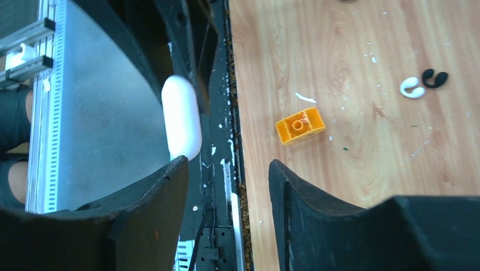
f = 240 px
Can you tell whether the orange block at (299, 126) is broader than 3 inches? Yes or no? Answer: no
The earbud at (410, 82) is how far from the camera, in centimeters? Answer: Approximately 30.9 centimeters.
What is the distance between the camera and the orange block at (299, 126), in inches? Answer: 13.3 inches, roughly.
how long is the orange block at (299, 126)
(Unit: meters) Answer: Roughly 0.063 meters.
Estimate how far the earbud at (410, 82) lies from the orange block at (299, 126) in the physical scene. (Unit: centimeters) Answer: It's about 15.1 centimeters.
